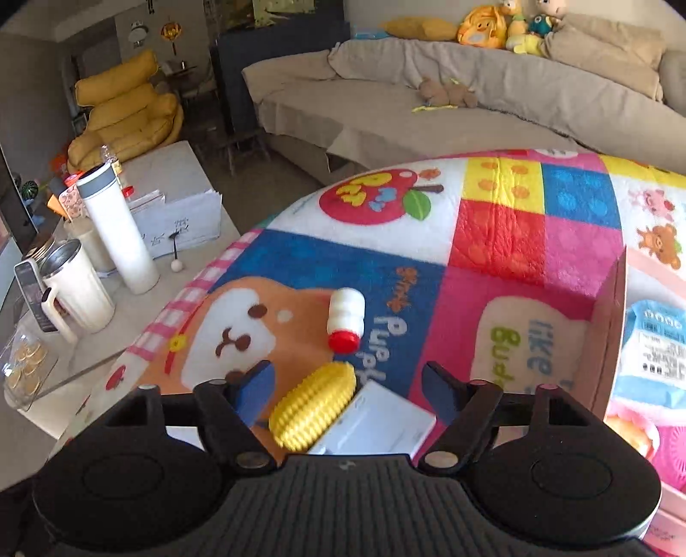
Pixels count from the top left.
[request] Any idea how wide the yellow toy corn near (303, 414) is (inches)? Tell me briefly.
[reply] 1.2 inches
